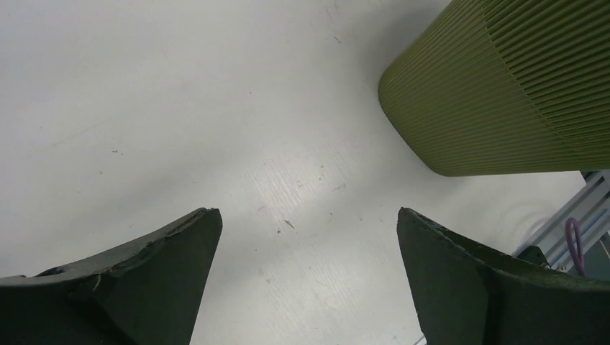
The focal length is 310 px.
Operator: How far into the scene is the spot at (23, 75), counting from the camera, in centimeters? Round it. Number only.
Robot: 33
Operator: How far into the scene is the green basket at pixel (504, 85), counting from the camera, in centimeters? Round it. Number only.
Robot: 27
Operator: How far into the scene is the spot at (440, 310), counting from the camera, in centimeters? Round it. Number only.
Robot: 10
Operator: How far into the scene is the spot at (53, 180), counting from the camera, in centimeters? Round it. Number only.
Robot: 33
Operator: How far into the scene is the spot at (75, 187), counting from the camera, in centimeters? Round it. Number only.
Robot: 33
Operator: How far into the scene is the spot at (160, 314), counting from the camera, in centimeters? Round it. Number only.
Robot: 10
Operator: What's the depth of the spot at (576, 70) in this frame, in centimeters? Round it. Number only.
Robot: 22
